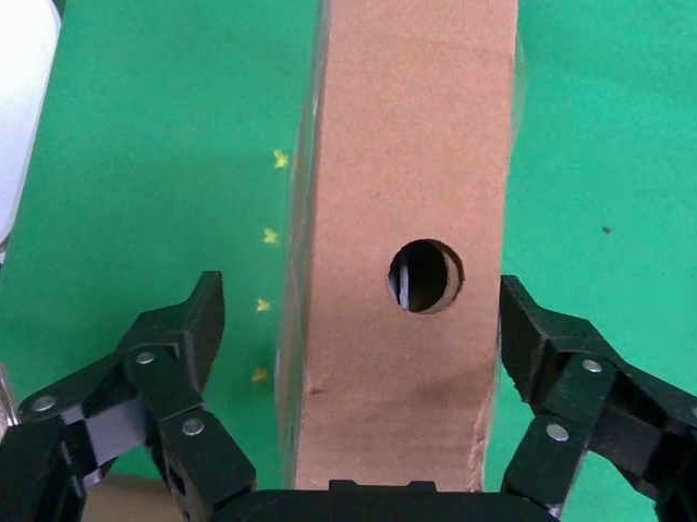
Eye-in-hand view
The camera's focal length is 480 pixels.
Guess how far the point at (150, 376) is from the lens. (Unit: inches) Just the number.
3.9
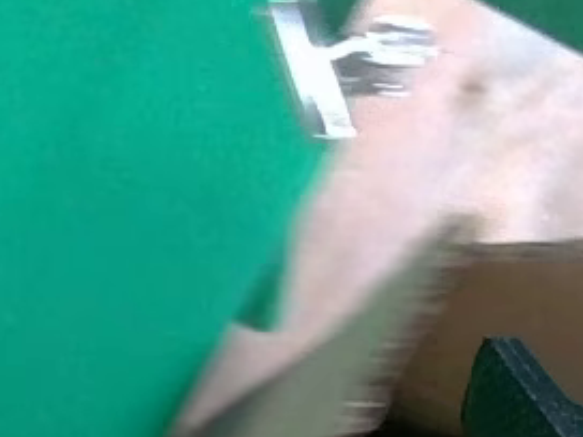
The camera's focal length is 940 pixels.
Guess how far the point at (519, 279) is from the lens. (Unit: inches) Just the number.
12.2
